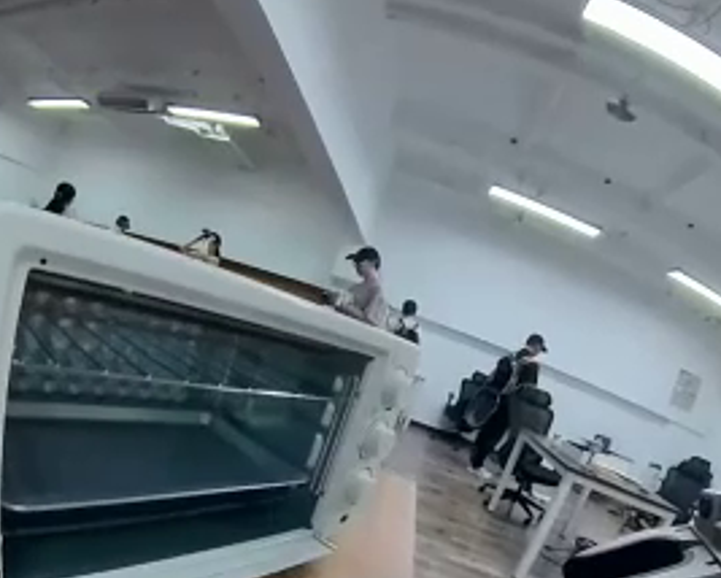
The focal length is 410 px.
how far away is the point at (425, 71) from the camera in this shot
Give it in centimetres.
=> 378.4 cm
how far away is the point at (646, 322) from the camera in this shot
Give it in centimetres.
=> 495.4 cm
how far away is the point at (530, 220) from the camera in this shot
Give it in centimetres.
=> 528.3 cm
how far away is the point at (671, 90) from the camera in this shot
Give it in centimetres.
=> 265.1 cm
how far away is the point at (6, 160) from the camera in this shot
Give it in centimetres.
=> 490.4 cm
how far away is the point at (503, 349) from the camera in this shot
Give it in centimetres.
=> 509.4 cm
